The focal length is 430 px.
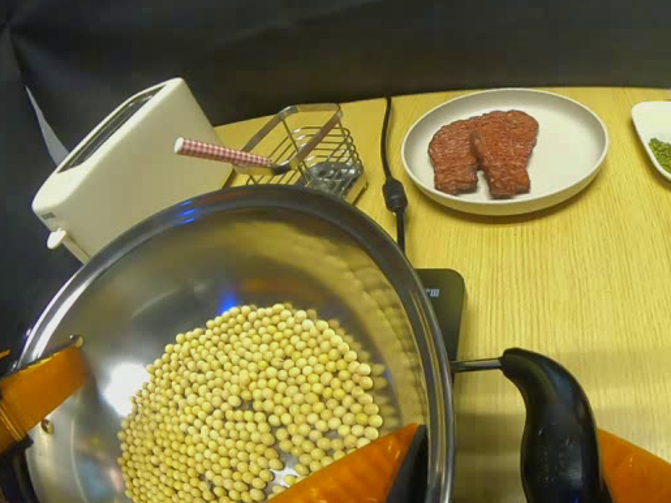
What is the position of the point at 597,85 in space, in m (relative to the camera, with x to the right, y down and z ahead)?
(0.301, -0.241, 0.398)

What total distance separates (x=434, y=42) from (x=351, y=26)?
0.343 ft

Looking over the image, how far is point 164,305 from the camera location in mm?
241

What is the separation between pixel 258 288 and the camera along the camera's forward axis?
231 millimetres

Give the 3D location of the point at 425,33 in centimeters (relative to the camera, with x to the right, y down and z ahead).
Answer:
(8.1, -28.7, 41.8)

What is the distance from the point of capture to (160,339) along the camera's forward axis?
0.24 metres

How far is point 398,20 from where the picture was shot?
0.41 metres

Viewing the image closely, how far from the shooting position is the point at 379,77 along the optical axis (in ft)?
1.62

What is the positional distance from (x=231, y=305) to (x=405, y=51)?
1.290 feet

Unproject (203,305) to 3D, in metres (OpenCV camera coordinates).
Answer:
(-0.081, 0.035, 0.241)

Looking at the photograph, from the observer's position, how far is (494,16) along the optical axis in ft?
1.22

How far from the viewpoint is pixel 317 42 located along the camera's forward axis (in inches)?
18.54

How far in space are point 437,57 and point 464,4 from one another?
0.09m

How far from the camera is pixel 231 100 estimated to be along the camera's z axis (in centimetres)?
59.8

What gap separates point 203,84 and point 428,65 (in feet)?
1.13

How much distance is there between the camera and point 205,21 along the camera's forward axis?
48.0cm
